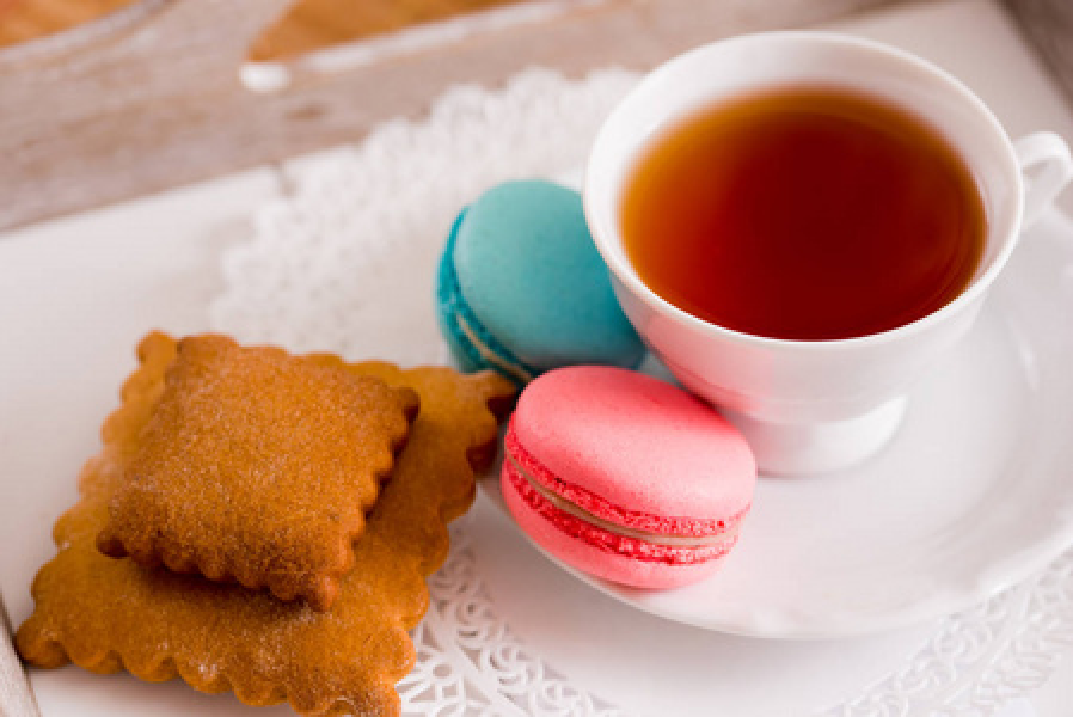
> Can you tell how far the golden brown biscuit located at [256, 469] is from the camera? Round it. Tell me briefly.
Around 33 centimeters.
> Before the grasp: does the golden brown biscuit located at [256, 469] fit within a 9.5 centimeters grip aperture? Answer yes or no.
Yes
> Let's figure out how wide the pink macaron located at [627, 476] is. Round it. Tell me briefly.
Around 4 centimeters, I'd say.
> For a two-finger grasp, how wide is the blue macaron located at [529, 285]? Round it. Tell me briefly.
4 centimeters wide.
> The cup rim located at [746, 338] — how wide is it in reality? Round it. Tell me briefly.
roughly 8 centimeters
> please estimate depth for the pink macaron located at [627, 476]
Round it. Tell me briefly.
Maybe 31 centimeters.
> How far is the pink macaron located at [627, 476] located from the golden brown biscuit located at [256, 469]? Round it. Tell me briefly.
About 7 centimeters.
